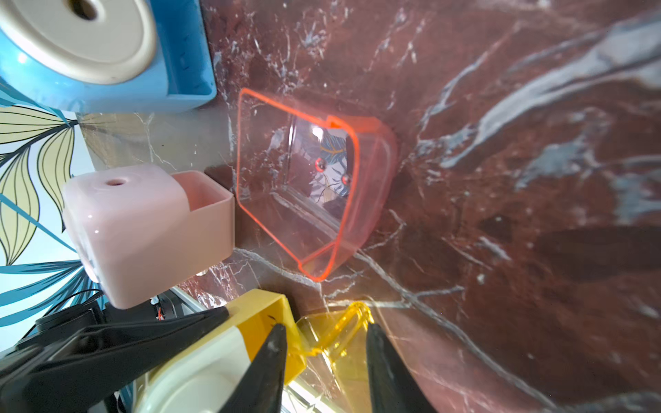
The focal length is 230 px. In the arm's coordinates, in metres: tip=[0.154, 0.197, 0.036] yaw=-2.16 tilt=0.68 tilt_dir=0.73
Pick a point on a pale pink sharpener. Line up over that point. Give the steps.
Pale pink sharpener: pixel (150, 222)
Spot straight below the gripper: (363, 295)
Offset right in the picture ~ -0.100 m
Offset up in the picture ~ 0.028 m
Picture right, in the arm's axes = (cos(yaw), sin(yaw)) = (cos(-2.16), sin(-2.16)) = (-0.556, -0.831)
Picture up, in the arm's axes = (-sin(yaw), cos(yaw)) = (0.831, -0.556)
Move = offset right * picture right + offset up * picture up = -0.100 * (-0.556, -0.831) + 0.028 * (0.831, -0.556) = (0.079, 0.068) m
Goal = tip + move = (0.154, 0.197) + (0.079, 0.068) = (0.233, 0.265) m
Distance to move = sqrt(0.079**2 + 0.068**2) = 0.104 m
Lined up to begin with (within 0.02 m)? 0.104 >= 0.02, so no
